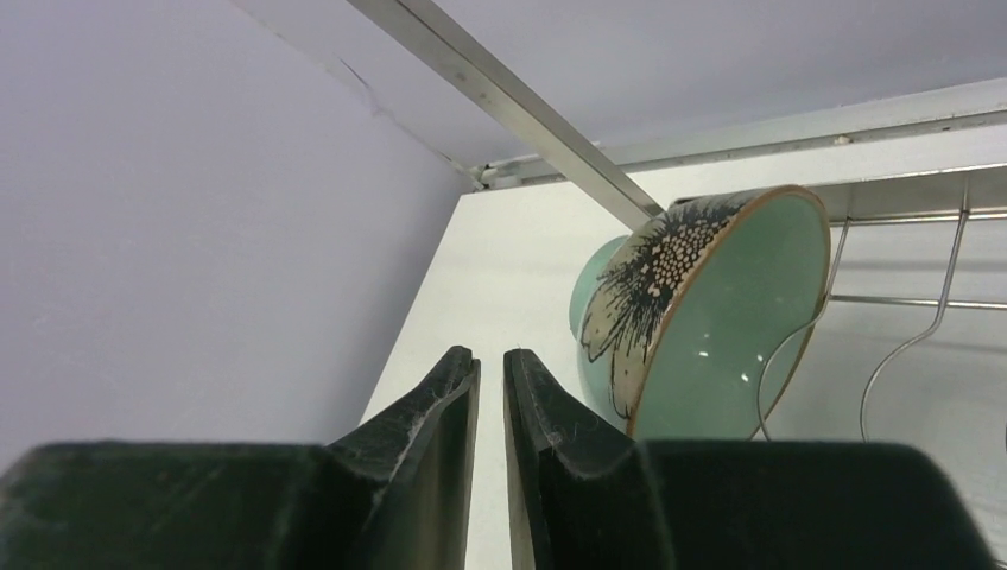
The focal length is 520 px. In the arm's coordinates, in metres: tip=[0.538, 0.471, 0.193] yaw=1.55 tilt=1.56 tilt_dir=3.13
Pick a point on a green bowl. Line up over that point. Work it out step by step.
Green bowl: at (669, 320)
Spot straight below the gripper: (746, 485)
Gap right in the picture ≈ 0.042 m (measured parallel to the ground, though from here the point appears left of the landing spot)
Gap up in the picture ≈ 0.004 m
Picture right, in the arm's axes = (cos(yaw), sin(yaw)) = (cos(1.55), sin(1.55)) = (0.021, 1.000)
Picture up, in the arm's axes = (-sin(yaw), cos(yaw)) = (-1.000, 0.021)
Move = gap right × picture right + gap up × picture up = 0.042 × (0.021, 1.000) + 0.004 × (-1.000, 0.021) = (-0.003, 0.042) m
Target = tip + move = (0.538, 0.471) + (-0.003, 0.042) = (0.535, 0.513) m
Distance to move = √((-0.003)² + 0.042²) = 0.042 m
Lined up to begin with (within 0.02 m)? 0.042 ≥ 0.02, so no
